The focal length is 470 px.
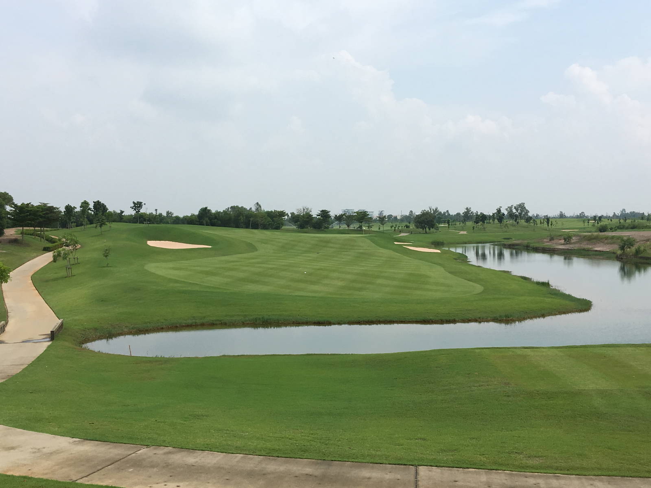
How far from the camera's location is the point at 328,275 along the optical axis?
52281mm

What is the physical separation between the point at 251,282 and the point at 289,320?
41.0 feet

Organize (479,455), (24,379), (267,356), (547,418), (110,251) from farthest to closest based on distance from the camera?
(110,251) > (267,356) > (24,379) > (547,418) > (479,455)

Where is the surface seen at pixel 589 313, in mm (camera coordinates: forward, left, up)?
(39719, -22354, -5912)

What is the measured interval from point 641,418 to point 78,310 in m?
37.2

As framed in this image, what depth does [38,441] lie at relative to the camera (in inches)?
473

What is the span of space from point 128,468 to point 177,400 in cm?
643

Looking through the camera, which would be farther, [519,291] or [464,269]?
[464,269]

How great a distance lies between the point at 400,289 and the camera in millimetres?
46062

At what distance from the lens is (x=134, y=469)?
10.3 meters

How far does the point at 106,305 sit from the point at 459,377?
3110 centimetres

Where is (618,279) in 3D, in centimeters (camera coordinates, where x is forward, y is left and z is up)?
(6172, -3854, -469)

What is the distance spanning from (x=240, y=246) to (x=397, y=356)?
5773cm

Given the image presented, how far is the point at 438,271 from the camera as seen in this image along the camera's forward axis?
58406mm

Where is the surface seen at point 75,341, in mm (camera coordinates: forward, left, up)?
(29422, 15665, -6115)

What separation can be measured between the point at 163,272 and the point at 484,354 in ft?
127

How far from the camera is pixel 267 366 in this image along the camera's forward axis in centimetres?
2312

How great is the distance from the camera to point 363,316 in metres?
36.6

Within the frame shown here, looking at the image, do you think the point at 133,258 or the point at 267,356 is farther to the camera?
the point at 133,258

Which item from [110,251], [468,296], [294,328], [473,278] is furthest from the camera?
[110,251]

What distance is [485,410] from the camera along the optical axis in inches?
590

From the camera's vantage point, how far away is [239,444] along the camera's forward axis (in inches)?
470

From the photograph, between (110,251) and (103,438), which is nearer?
(103,438)
